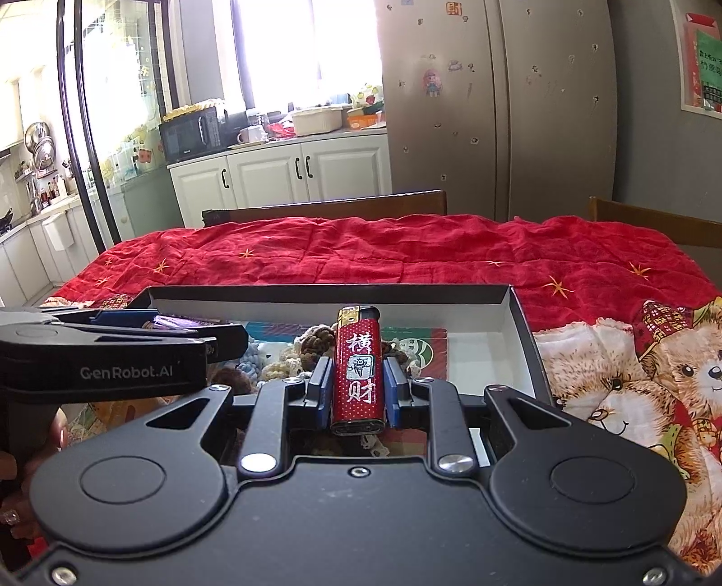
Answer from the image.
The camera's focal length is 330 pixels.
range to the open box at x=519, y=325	7.5 in
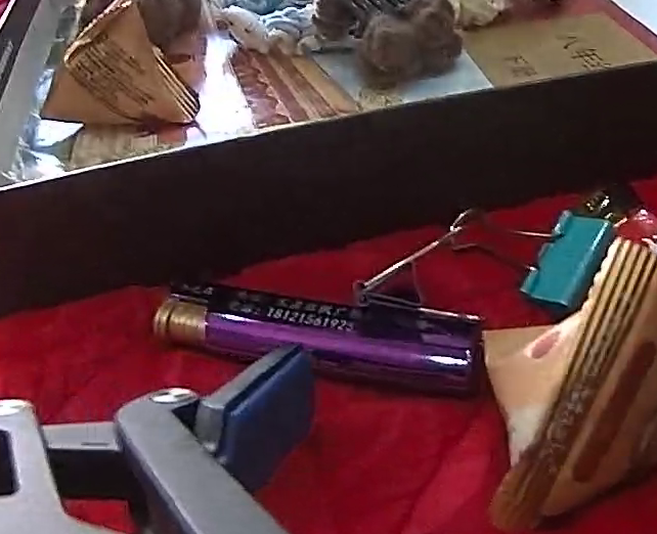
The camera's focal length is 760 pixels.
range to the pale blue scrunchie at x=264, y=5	12.6 in
